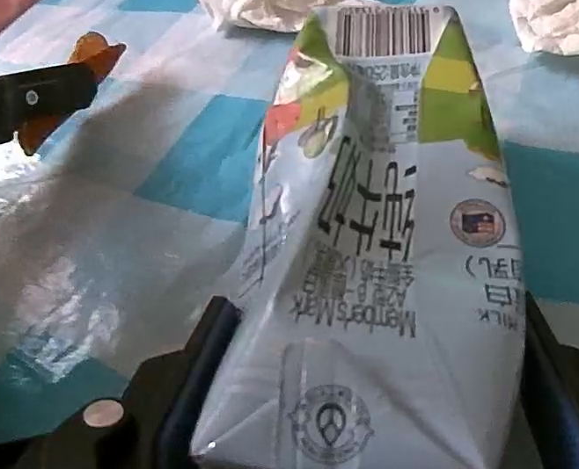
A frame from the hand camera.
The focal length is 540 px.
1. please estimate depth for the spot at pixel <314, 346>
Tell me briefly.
I'd say 8.4 cm.
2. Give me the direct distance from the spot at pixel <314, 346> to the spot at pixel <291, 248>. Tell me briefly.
About 2.0 cm.
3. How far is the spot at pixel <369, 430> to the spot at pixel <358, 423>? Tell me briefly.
My estimate is 0.2 cm.
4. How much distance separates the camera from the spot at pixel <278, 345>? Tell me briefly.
8.5 cm from the camera.
